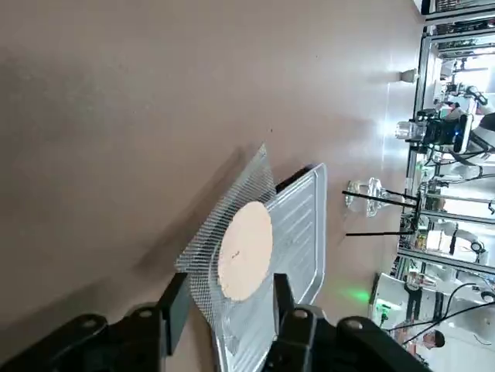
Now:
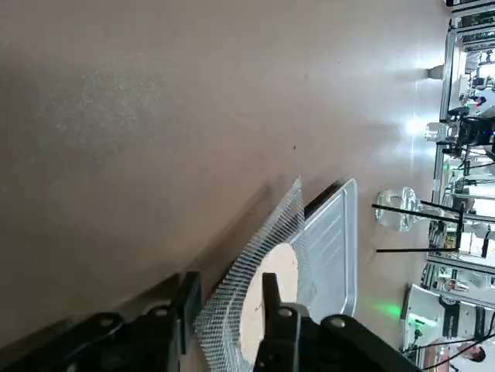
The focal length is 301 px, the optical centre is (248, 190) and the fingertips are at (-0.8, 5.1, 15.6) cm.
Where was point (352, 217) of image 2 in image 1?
[322, 198]
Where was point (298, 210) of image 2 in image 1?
[267, 172]
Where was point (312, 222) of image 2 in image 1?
[285, 196]
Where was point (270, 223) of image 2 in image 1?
[240, 182]
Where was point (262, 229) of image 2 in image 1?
[233, 186]
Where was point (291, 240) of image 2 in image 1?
[263, 202]
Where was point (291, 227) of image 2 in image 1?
[260, 187]
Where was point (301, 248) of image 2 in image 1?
[274, 216]
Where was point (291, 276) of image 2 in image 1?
[265, 232]
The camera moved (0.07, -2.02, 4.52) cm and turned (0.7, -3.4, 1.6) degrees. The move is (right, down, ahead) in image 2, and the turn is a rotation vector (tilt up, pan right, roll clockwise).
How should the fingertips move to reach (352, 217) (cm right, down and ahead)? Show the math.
Match in image 1: (322, 198)
Lens distortion: small
Without the rotation = (322, 198) rotated by (-0.7, 3.4, -1.6) degrees = (342, 199)
Disparity in y = 199 - 217 = -18 px
Pixels from centre = 199 - 190 = 9 px
Depth = (focal length * move down - pixels from centre * move ahead) / disparity = (301 * (-2.02) - 9 * 4.52) / (-18) = (-608.02 - 40.68) / (-18) = -648.7 / (-18) = 36.0 cm
Right of the camera = (x - centre x) * depth / focal length = (352 - 248) * 36.0 / 301 = 12.4 cm
Down from the camera = (y - centre y) * depth / focal length = (217 - 190) * 36.0 / 301 = 3.2 cm
From the fingertips = (right, down, depth) - fingertips = (12.4, 3.2, 36.0) - (-0.8, 5.1, 15.6) = (13.2, -1.9, 20.4) cm
Between the fingers? no
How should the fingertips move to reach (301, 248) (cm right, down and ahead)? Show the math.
Match in image 1: (274, 216)
Lens distortion: small
Without the rotation = (274, 216) rotated by (-0.7, 3.4, -1.6) degrees = (293, 219)
Disparity in y = 219 - 248 = -29 px
Pixels from centre = 219 - 190 = 29 px
Depth = (focal length * move down - pixels from centre * move ahead) / disparity = (301 * (-2.02) - 29 * 4.52) / (-29) = (-608.02 - 131.08) / (-29) = -739.1 / (-29) = 25.5 cm
Right of the camera = (x - centre x) * depth / focal length = (301 - 248) * 25.5 / 301 = 4.5 cm
Down from the camera = (y - centre y) * depth / focal length = (248 - 190) * 25.5 / 301 = 4.9 cm
From the fingertips = (right, down, depth) - fingertips = (4.5, 4.9, 25.5) - (-0.8, 5.1, 15.6) = (5.3, -0.2, 9.9) cm
Between the fingers? no
